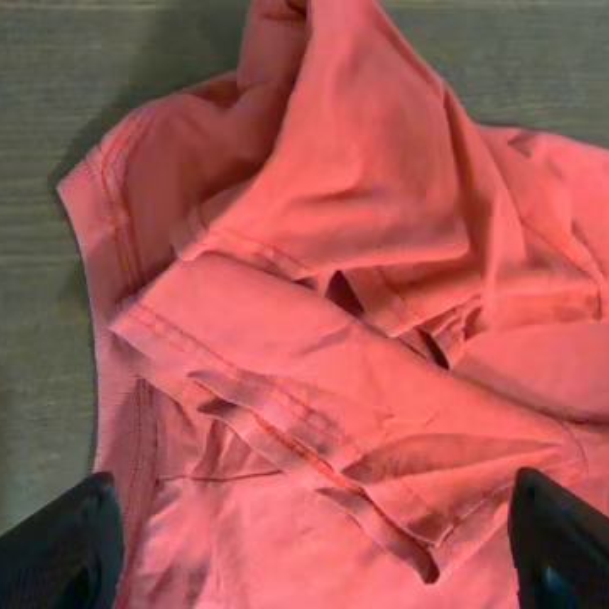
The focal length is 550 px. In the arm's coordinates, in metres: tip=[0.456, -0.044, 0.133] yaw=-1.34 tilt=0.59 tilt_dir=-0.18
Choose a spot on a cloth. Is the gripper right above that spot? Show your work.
Cloth: at (425, 301)
Going straight down, the gripper lands at: (234, 414)
Error right in the picture ≈ 0.078 m
Error up in the picture ≈ 0.046 m
Picture right, in the arm's axes = (cos(yaw), sin(yaw)) = (cos(-1.34), sin(-1.34)) = (0.229, -0.973)
Picture up, in the arm's axes = (-sin(yaw), cos(yaw)) = (0.973, 0.229)
Move = error right × picture right + error up × picture up = 0.078 × (0.229, -0.973) + 0.046 × (0.973, 0.229) = (0.063, -0.065) m
New position = tip + move = (0.456, -0.044) + (0.063, -0.065) = (0.519, -0.109) m
Length of the move = √(0.063² + (-0.065)²) = 0.091 m
Lined up (within 0.02 m)? 0.091 ≥ 0.02, so no
